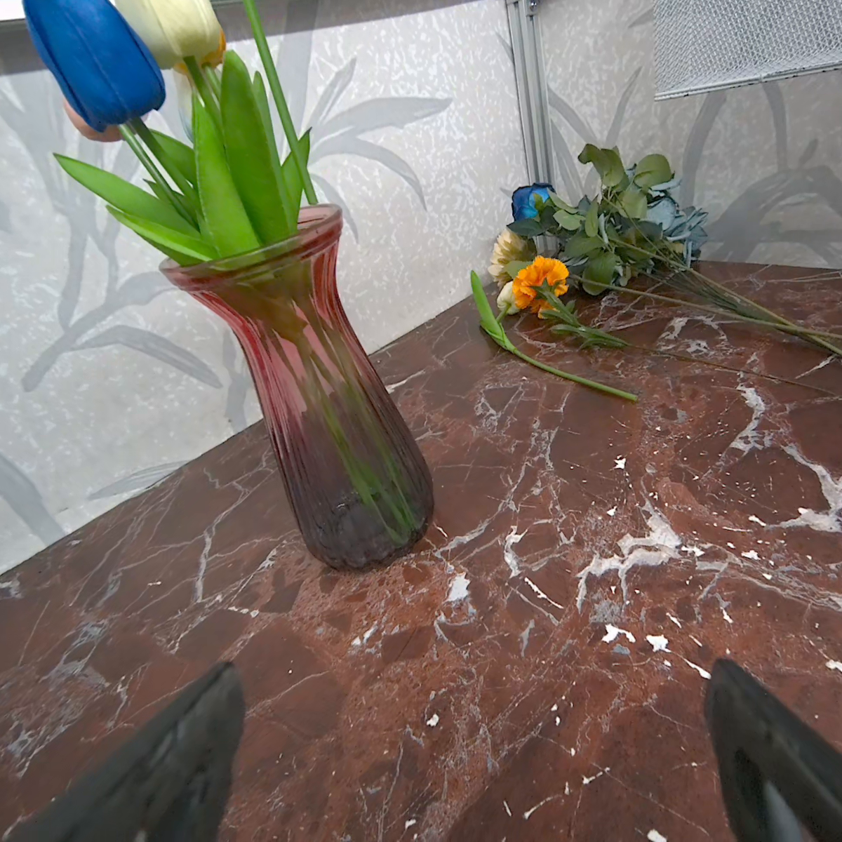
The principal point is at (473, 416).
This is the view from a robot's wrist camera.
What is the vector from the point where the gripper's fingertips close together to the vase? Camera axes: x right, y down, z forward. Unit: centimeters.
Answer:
(-7.5, -1.5, 21.5)
